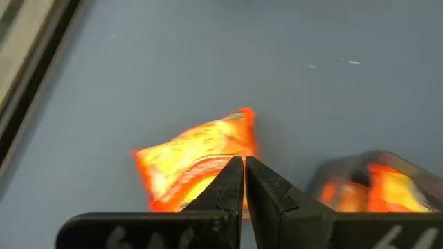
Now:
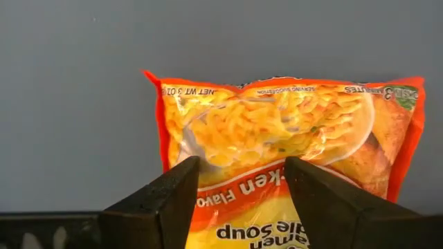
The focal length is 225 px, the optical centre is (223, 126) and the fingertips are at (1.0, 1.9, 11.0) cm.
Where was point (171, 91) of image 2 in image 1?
[143, 153]
